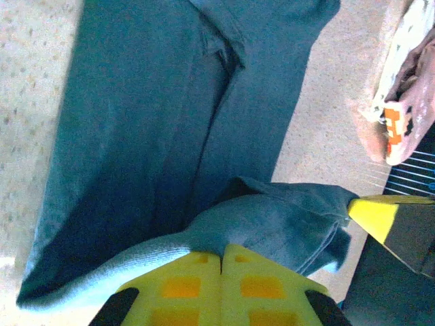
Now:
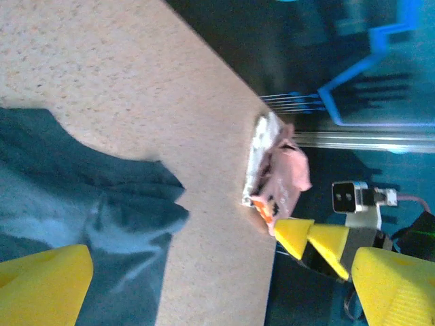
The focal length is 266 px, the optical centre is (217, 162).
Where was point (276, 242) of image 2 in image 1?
[388, 178]
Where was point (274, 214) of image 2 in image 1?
[406, 134]
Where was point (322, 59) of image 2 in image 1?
out of view
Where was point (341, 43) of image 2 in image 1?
out of view
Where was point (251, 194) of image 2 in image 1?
[386, 100]
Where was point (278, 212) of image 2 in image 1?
[410, 132]
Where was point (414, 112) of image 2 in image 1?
out of view
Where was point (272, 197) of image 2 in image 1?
[410, 109]
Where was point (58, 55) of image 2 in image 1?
out of view
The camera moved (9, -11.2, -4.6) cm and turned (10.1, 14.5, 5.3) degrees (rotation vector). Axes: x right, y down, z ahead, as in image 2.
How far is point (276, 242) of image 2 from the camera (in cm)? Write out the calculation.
Same point in image 1: (388, 178)
Lens distortion: small
With the camera's turn undone = (388, 178) rotated by (-10.1, -14.5, -5.3) degrees = (310, 210)
Parallax in x = 310 - 276 = 34 px
Pixels from centre = 310 - 217 = 93 px
Depth = (focal length · move right - pixels from centre · move ahead) / parallax = (266 · 9 - 93 · (-4.6)) / 34 = (2394 - (-427.8)) / 34 = 2821.8 / 34 = 83.0 cm
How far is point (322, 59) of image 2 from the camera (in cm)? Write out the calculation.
Same point in image 1: out of view, so can't triangulate
Depth ≈ 44.3 cm
